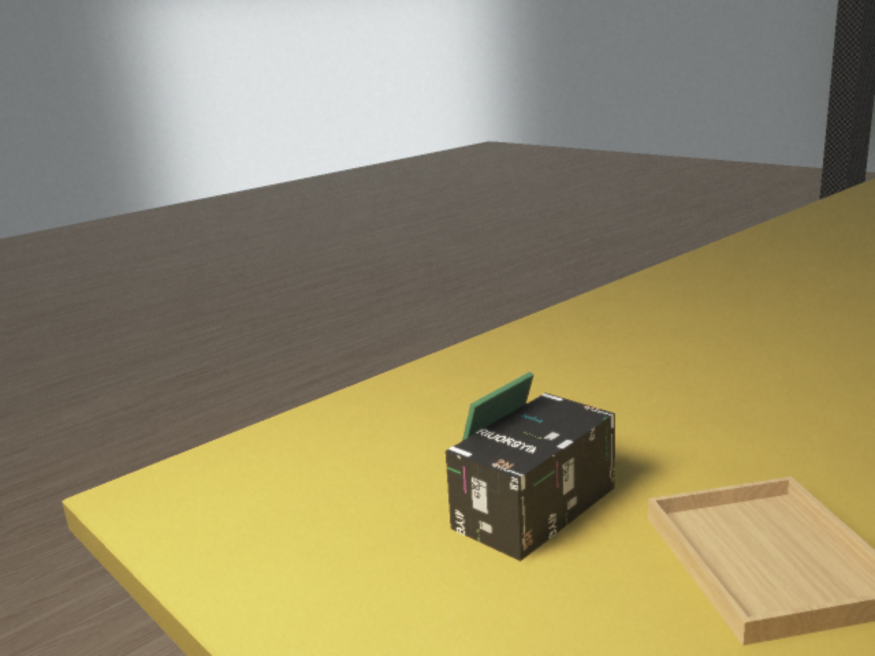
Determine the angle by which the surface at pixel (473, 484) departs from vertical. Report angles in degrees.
0 degrees
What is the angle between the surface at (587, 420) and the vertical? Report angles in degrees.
90 degrees
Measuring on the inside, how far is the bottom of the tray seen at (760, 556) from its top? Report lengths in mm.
12 millimetres
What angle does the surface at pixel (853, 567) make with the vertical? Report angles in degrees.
89 degrees
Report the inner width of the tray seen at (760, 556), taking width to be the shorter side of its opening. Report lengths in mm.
102 millimetres
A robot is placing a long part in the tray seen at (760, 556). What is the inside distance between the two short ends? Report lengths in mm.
126 millimetres
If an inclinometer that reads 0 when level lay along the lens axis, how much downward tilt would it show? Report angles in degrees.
20 degrees
